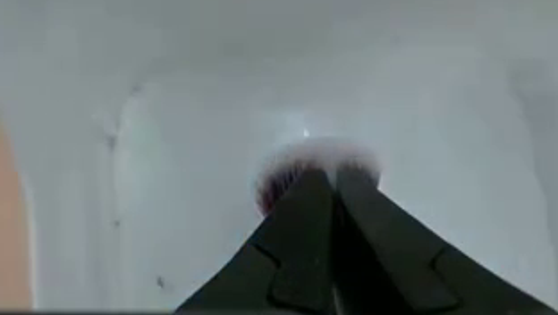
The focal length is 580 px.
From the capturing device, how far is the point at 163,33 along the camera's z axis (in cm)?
14.3

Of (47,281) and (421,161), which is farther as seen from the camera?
(421,161)

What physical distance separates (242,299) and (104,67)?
98mm

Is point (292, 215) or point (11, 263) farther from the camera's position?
point (11, 263)

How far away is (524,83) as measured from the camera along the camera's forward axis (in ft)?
0.55

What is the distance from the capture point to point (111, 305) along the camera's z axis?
0.16 metres

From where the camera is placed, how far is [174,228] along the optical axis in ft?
0.55

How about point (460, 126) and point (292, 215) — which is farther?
point (460, 126)

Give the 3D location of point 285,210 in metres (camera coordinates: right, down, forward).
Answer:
(0.001, 0.008, 0.088)

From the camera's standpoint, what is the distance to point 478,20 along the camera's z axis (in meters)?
0.15

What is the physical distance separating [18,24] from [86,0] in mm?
17

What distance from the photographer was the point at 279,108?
0.17 metres

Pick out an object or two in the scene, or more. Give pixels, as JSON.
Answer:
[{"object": "bristle tuft", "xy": [278, 185]}]

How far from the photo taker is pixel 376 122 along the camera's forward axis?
17.2 cm

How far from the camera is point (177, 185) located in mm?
167

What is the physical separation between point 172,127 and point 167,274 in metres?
0.04

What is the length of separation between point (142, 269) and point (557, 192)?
118 mm

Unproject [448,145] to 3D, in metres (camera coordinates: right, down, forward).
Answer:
(0.050, -0.004, 0.173)
